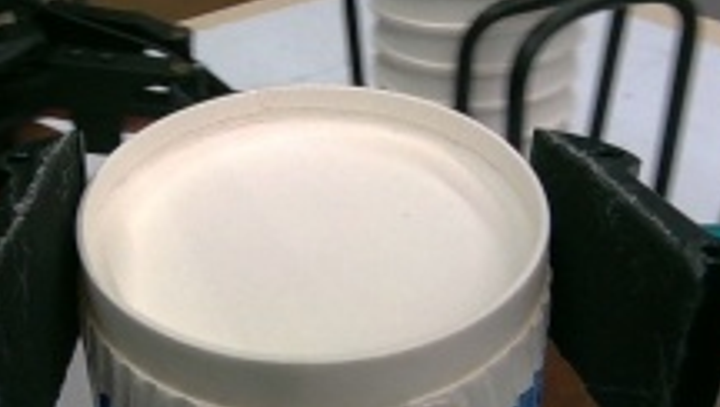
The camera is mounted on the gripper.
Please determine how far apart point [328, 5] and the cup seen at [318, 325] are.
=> 56.9 centimeters
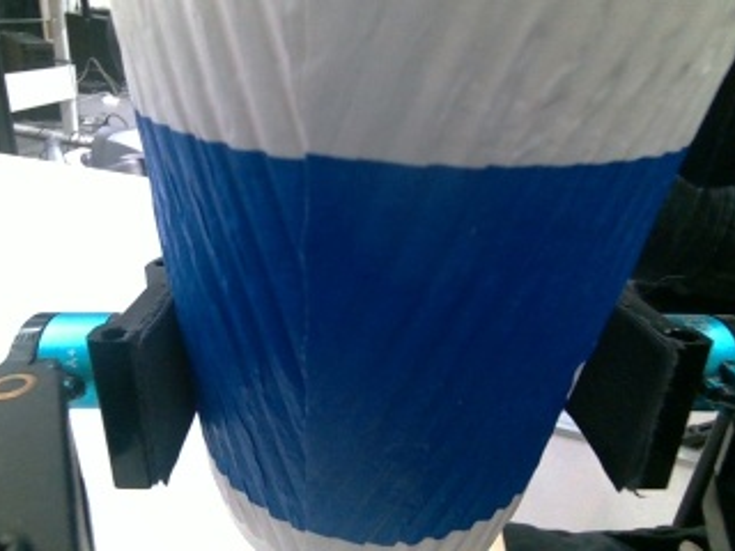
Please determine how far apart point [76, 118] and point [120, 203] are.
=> 244.1 centimeters
